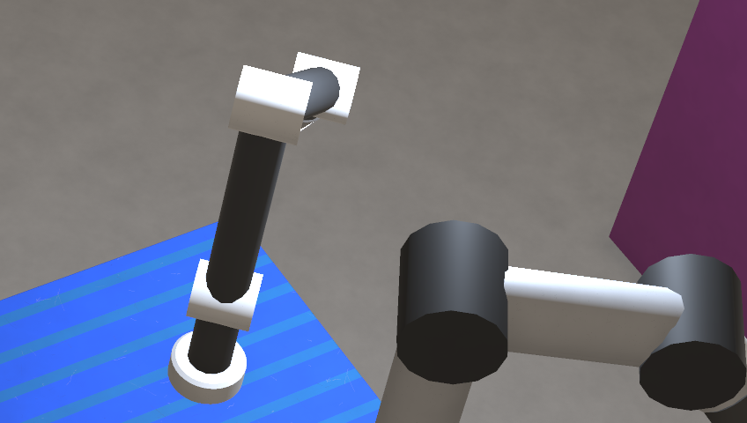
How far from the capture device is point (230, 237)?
2.96m

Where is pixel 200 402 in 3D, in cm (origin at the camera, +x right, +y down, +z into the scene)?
(-19.0, 20.9, 314.5)

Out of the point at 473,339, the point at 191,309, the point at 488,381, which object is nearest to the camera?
the point at 473,339

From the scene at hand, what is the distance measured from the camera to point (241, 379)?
3155 millimetres

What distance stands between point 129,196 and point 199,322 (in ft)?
4.15

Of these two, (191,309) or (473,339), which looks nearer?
(473,339)

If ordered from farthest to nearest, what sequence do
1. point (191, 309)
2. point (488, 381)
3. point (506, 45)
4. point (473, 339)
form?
point (506, 45) → point (488, 381) → point (191, 309) → point (473, 339)

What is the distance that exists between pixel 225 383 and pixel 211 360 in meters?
0.03

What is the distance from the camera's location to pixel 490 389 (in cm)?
421.8

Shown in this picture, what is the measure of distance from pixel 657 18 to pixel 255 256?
198.6cm

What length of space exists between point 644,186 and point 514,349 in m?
1.73

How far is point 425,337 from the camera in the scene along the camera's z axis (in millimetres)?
2592

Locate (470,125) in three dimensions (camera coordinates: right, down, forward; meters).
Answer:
(0.156, -0.137, 4.585)

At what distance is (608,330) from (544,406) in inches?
61.02

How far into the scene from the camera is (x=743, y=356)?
2720 millimetres

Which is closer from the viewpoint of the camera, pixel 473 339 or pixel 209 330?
pixel 473 339

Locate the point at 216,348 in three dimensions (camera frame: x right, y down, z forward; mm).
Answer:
(-170, 148, 3106)

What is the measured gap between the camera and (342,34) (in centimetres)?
466.9

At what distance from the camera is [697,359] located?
2.71 metres

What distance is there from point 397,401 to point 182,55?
1932mm

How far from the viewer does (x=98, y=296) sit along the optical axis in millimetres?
3226

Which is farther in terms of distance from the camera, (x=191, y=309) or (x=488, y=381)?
(x=488, y=381)

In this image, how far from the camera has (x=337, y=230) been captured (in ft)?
14.35
